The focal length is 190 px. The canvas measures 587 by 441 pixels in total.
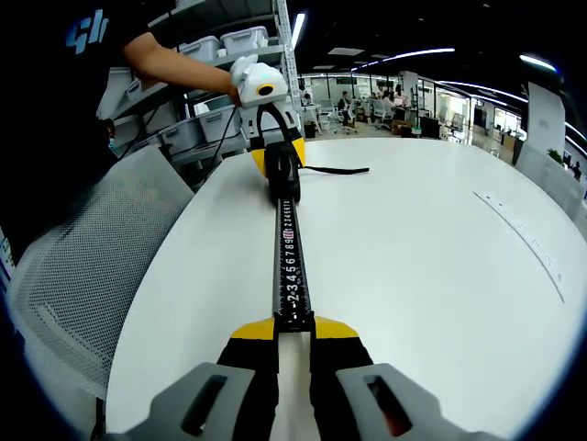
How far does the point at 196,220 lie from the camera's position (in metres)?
0.29

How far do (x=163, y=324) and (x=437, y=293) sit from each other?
265 millimetres

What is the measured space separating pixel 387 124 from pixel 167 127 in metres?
4.71

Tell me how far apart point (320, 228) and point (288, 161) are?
103 mm

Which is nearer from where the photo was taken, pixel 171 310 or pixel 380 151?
pixel 171 310

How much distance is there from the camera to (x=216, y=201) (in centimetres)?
33.5

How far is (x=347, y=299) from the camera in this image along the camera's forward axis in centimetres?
15.3

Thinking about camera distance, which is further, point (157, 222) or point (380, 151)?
point (380, 151)

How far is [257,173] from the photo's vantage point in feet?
1.38

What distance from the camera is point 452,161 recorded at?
0.40m

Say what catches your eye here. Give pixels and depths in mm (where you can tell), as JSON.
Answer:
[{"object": "white power strip", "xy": [522, 233]}, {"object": "mesh chair", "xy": [78, 267]}, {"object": "case", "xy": [282, 175], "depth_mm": 259}]

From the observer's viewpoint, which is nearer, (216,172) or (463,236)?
(463,236)

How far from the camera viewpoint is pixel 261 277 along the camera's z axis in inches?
7.25

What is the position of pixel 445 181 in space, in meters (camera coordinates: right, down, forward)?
(0.302, -0.093, 0.303)

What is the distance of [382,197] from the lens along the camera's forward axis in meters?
0.27

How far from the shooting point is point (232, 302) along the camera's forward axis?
163mm

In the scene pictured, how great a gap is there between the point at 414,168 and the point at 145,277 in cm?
53.0

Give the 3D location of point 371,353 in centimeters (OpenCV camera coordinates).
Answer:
(5.3, 9.1, 11.2)
